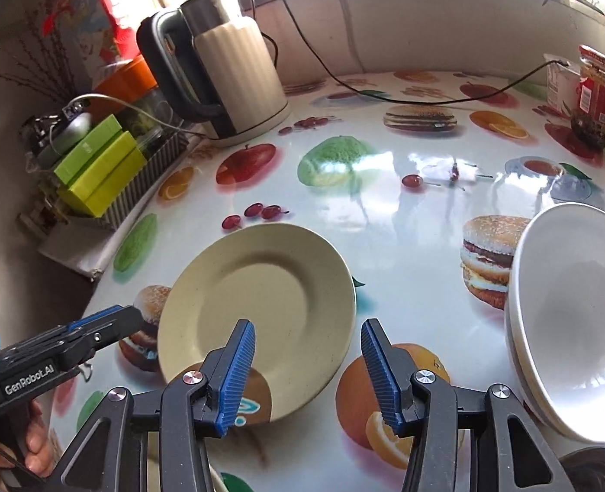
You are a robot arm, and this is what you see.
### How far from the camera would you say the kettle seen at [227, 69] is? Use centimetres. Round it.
28 centimetres

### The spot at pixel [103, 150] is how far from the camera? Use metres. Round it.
0.35 metres

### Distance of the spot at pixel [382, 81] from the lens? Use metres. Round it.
0.38 metres

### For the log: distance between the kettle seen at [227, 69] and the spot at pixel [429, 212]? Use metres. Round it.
0.30 metres

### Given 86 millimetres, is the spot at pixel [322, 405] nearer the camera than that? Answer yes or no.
No

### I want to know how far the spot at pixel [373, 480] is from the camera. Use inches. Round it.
4 inches

